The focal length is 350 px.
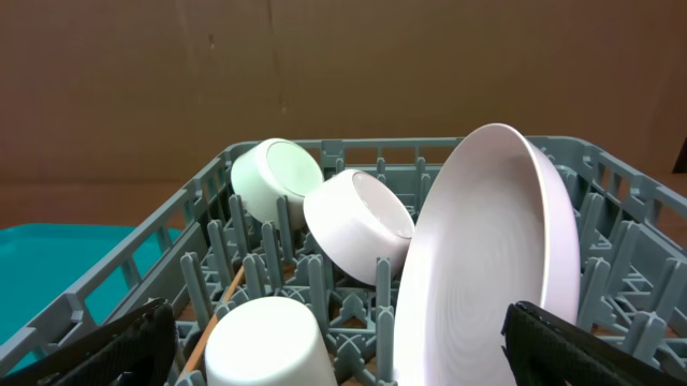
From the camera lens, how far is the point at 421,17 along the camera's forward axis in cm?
50.7

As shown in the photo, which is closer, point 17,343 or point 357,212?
point 17,343

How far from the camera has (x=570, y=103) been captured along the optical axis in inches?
21.34

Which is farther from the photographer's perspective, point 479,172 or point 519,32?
point 519,32

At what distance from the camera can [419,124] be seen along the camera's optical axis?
0.576 meters

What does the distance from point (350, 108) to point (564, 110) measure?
33.9 cm

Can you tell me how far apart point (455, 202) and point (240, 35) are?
446mm

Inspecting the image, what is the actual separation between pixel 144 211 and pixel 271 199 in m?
0.304

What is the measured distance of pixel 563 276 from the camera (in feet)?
0.366

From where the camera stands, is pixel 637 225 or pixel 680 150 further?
pixel 680 150

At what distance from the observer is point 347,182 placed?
31.0 cm

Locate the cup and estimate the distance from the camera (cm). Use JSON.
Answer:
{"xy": [263, 343], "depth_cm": 16.0}

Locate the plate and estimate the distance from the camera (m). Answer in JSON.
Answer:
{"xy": [488, 269], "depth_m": 0.209}

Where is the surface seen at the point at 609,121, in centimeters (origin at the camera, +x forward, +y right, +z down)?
(54.9, 42.8, -11.1)

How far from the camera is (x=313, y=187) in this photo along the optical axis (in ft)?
1.370

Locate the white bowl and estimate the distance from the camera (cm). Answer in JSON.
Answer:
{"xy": [274, 177], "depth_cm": 38.3}

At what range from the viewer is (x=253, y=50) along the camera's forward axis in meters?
0.546

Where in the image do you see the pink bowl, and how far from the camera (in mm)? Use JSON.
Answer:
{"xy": [360, 226], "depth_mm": 288}

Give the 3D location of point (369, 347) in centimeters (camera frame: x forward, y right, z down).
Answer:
(28.1, 2.4, 12.7)

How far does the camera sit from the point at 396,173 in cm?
49.9

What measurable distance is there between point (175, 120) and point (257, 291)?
1.460 feet
